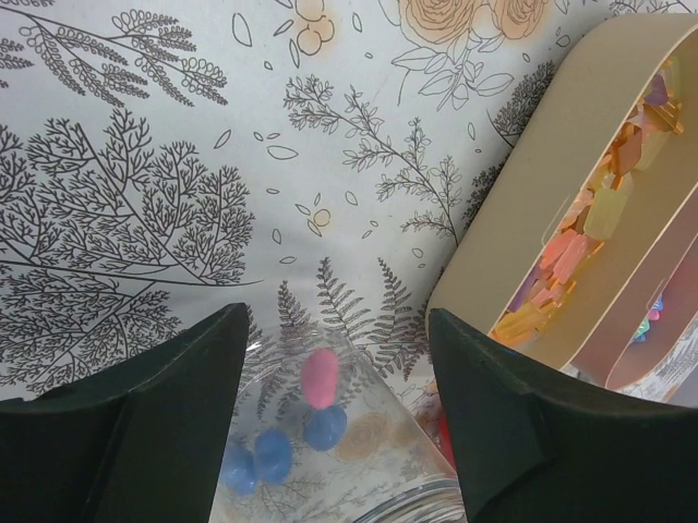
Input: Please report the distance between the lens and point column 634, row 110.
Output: approximately 7.5 inches
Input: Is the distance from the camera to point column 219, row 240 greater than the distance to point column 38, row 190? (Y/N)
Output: Y
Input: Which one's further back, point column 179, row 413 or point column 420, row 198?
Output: point column 420, row 198
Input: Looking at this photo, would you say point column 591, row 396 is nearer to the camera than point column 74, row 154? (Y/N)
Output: Y
